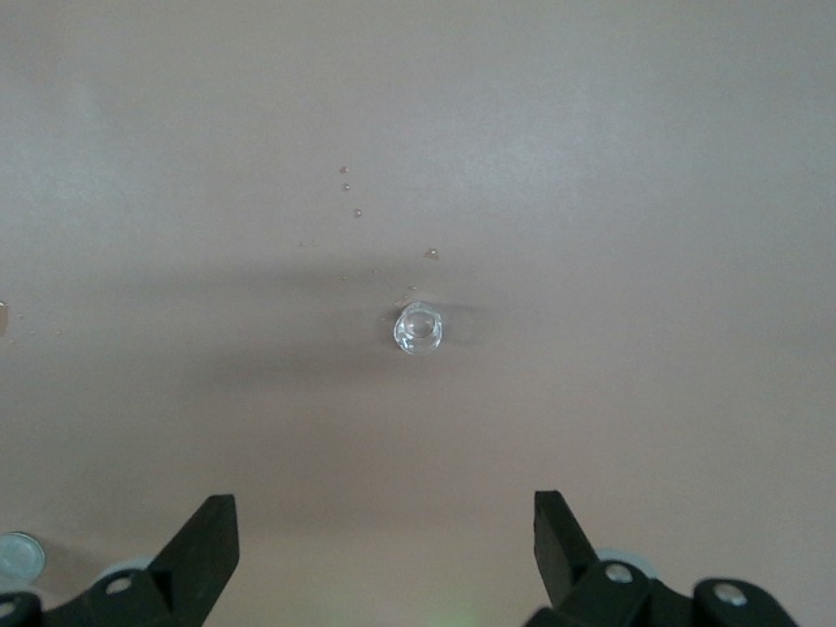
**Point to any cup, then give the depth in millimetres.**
column 421, row 328, 596 mm

